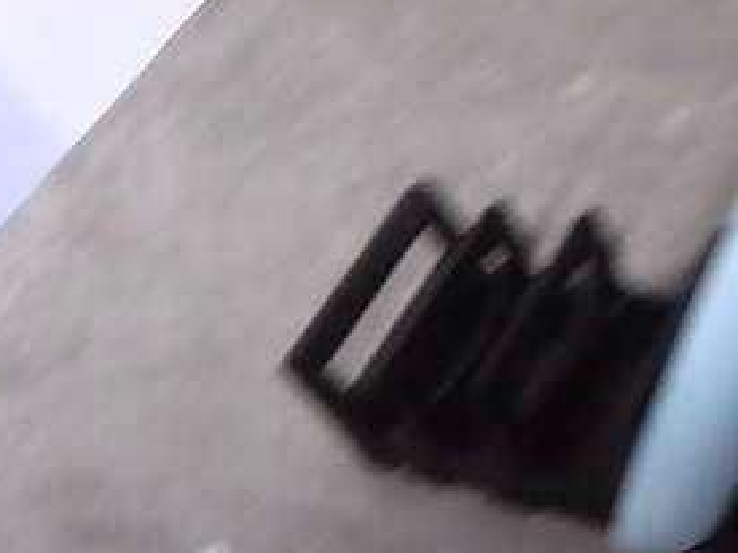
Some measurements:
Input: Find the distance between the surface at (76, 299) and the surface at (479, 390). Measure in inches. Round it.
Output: That's roughly 16 inches.
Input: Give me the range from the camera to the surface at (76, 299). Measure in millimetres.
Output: Approximately 801 millimetres.
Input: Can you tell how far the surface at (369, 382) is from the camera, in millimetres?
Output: Estimated at 540 millimetres.
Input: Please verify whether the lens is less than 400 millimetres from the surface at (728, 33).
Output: No.
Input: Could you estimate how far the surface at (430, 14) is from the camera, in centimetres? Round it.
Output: 83 centimetres.
